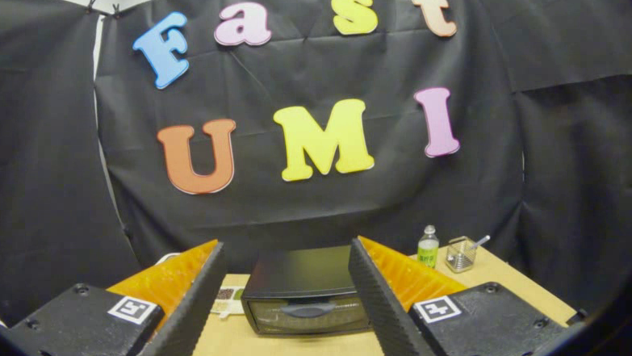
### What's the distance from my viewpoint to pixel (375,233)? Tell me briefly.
It's about 97.2 centimetres away.

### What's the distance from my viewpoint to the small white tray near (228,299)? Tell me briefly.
It's about 72.0 centimetres away.

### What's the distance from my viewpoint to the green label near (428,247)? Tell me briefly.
It's about 74.3 centimetres away.

